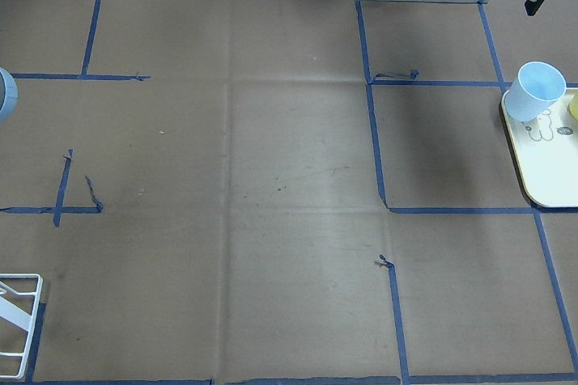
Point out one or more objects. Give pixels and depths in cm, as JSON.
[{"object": "cream plastic tray", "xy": [559, 158], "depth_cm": 92.2}]
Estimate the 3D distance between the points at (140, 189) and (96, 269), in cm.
13.3
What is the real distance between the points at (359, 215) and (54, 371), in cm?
47.0
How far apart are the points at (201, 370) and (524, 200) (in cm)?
54.8
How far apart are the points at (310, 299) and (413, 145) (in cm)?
30.8
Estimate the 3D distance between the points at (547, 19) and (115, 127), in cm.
82.8
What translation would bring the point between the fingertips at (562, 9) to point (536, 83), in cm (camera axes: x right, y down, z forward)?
6.3, 8.2, 20.7
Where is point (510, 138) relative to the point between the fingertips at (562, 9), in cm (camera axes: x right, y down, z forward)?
1.6, 17.4, 19.8
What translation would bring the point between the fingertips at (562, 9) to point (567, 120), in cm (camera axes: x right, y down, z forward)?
12.0, 14.4, 21.6
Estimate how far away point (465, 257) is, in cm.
83.5
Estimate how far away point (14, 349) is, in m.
0.744
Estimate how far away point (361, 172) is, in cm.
89.8
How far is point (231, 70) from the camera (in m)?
0.983
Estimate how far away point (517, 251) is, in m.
0.839
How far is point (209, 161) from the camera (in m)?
0.896
